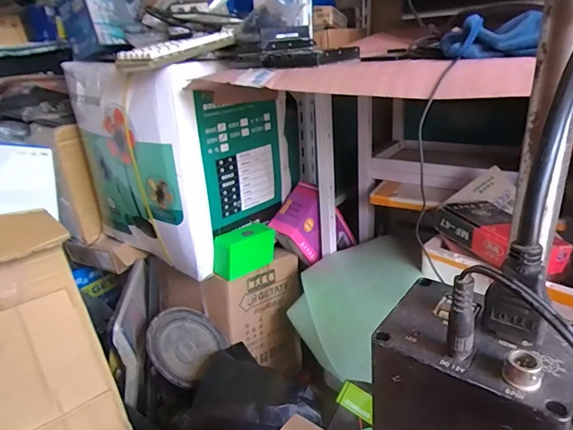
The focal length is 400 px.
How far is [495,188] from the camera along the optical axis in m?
0.944

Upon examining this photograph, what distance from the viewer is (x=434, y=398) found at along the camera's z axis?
5.72 inches

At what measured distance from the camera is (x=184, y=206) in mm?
916

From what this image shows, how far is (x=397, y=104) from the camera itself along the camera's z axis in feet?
4.174

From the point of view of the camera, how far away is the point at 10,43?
194.2cm

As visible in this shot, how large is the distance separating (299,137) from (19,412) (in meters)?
0.882

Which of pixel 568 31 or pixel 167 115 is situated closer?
pixel 568 31

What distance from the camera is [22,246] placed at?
0.731 m

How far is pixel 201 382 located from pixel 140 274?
1.296 ft

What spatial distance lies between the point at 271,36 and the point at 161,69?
0.228 m

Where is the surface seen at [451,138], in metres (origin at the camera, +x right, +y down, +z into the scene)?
(0.386, -0.180, 0.942)

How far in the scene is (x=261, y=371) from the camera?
913mm

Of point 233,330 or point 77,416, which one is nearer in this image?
point 77,416

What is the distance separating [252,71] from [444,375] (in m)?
0.684

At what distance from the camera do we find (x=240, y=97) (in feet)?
3.018

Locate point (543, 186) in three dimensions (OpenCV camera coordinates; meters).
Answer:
(0.085, -0.010, 0.133)

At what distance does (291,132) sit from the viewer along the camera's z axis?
1.106 metres

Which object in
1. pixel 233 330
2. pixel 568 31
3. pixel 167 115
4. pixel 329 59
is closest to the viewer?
pixel 568 31

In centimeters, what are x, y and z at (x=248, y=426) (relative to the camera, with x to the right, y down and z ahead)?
(-7.1, 39.7, 75.5)

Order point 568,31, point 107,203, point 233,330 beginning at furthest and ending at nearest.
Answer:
point 107,203 → point 233,330 → point 568,31

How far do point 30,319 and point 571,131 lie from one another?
83.8 centimetres

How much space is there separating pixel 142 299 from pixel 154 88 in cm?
52.7

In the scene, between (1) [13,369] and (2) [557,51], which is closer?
(2) [557,51]
